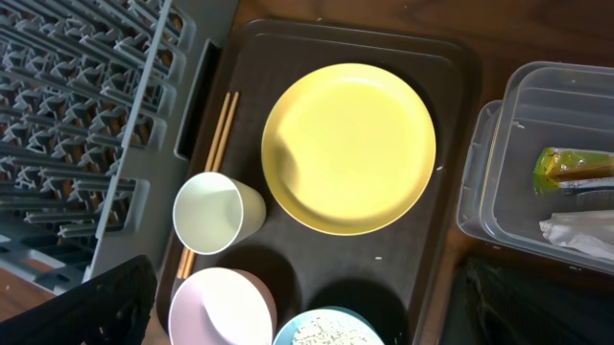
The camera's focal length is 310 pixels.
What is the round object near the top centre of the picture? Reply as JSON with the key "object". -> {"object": "yellow plate"}
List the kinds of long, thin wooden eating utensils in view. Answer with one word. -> Chopsticks
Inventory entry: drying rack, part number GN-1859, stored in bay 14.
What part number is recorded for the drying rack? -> The drying rack's part number is GN-1859.
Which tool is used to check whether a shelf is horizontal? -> A spirit level
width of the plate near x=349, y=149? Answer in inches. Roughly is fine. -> 7 inches.
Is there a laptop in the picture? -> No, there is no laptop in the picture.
